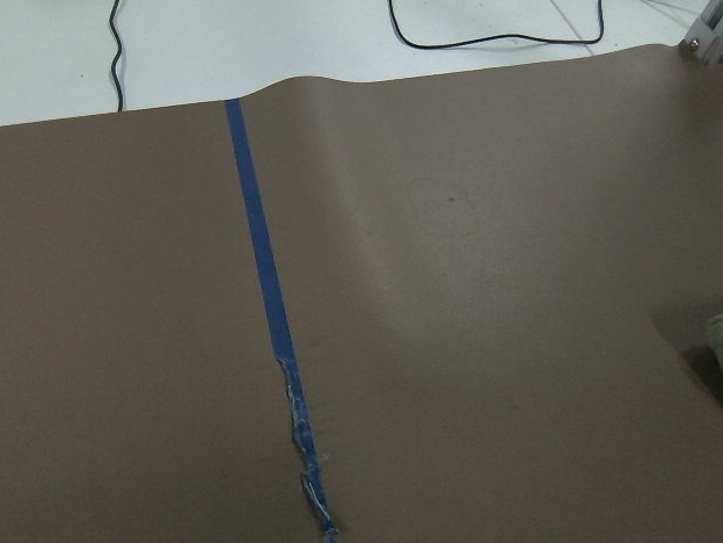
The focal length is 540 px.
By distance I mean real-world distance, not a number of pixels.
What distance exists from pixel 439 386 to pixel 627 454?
0.310ft

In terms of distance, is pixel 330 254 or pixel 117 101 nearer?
pixel 330 254

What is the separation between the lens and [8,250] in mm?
298

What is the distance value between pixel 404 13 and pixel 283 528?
1.883 feet

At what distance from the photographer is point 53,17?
1.877ft

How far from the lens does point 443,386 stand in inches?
10.66

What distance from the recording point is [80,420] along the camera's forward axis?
251mm

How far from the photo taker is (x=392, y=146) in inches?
14.13

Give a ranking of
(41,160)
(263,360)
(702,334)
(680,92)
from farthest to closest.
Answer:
1. (680,92)
2. (41,160)
3. (702,334)
4. (263,360)

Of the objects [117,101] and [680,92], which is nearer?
[680,92]

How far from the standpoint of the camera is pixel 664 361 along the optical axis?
0.936 feet

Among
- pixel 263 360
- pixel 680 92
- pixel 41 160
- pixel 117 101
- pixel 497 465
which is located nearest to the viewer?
pixel 497 465

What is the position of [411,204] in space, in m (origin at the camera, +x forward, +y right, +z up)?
(0.333, 0.031, 0.041)

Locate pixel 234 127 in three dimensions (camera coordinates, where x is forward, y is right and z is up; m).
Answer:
(0.359, -0.084, 0.096)

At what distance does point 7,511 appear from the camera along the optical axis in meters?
0.228

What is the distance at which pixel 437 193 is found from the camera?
1.114 feet

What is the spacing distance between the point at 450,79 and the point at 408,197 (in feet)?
0.398

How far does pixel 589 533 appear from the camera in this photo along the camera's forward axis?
0.779ft

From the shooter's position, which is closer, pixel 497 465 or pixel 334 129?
pixel 497 465

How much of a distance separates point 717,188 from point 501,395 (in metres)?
0.222

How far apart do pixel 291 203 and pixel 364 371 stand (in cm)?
11.6

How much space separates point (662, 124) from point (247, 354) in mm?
333

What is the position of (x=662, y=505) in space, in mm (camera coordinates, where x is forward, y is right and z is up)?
(245, 139, -108)
